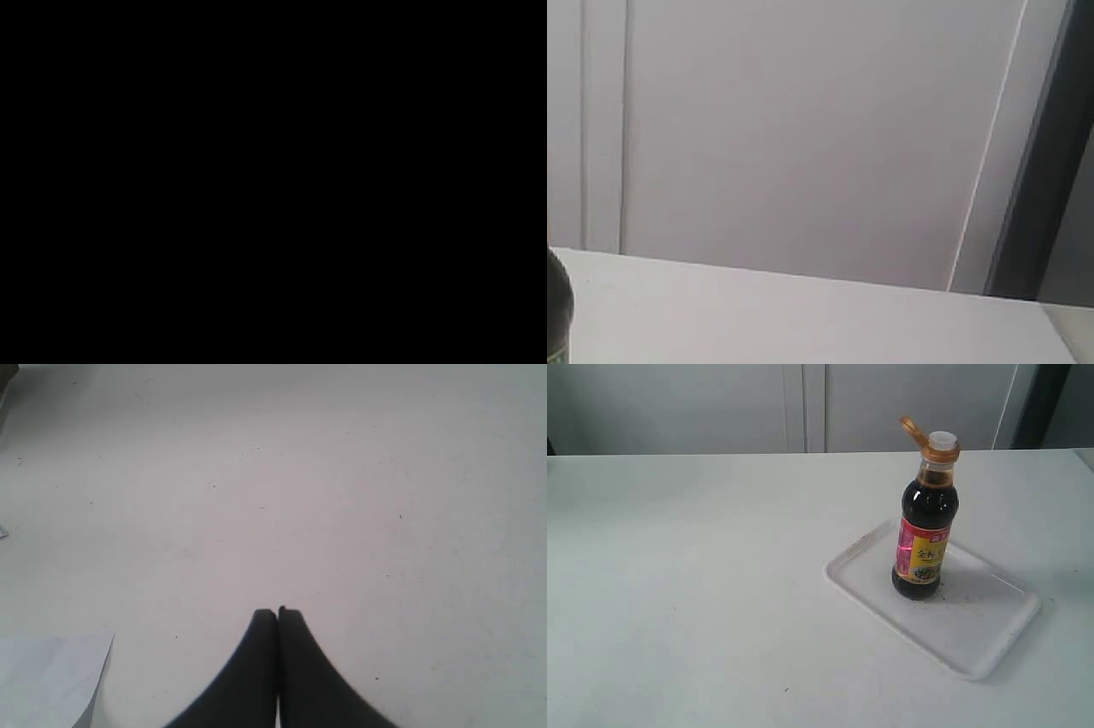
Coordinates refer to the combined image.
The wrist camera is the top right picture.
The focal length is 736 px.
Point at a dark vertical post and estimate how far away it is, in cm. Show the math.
Location: (1063, 126)
Edges: (1036, 118), (1089, 134)
Span in pixels = sqrt((1089 - 1036)^2 + (134 - 118)^2) = 55 px
Actual span ≈ 6.8 cm
Depth = focal length * actual span / span in pixels = 736 * 6.8 / 55 = 91.0 cm
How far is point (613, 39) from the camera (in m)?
1.049
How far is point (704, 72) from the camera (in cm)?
104.1
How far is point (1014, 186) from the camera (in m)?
1.024
